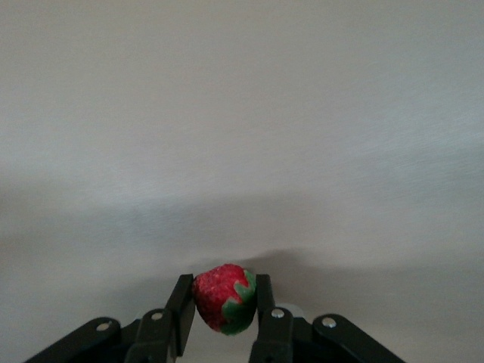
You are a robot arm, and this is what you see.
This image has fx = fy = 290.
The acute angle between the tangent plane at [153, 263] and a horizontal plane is 0°.
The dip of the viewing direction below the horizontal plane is 77°.
